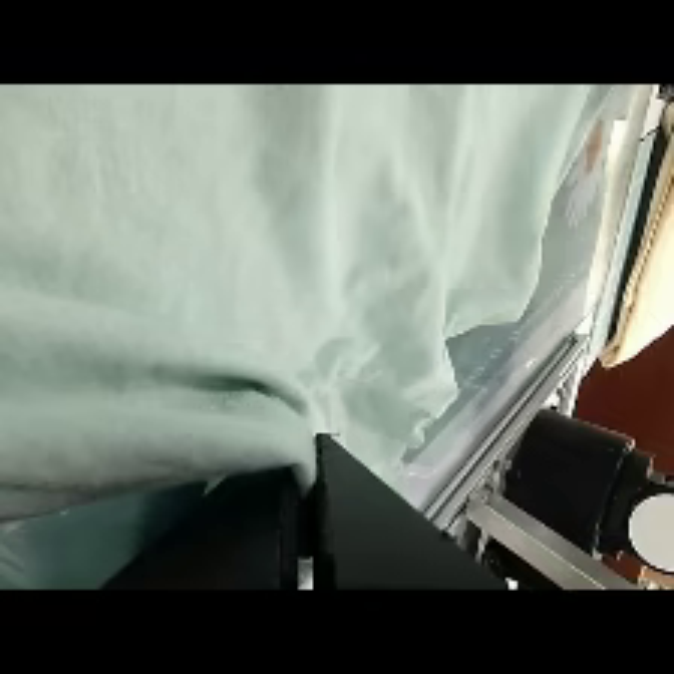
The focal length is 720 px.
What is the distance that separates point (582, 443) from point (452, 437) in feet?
0.438

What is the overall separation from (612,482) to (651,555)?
0.052 m

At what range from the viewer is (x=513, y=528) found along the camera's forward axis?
46.0 cm

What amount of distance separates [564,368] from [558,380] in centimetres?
2.4

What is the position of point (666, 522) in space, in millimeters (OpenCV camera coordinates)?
(228, 113, 469)

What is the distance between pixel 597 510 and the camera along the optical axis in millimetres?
489

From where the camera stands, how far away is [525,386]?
0.562 metres

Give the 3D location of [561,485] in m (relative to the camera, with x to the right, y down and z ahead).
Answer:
(0.174, 0.097, 0.509)

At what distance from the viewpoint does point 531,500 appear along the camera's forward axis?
516 millimetres

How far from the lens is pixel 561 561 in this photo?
0.439 m

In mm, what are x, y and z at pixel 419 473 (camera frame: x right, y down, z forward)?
(59, 71, 407)

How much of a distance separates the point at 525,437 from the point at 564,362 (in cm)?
11.5

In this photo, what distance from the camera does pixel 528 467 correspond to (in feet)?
1.723

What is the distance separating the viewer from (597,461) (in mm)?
506

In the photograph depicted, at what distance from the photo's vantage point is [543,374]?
0.594m

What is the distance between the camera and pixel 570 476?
50.9 centimetres
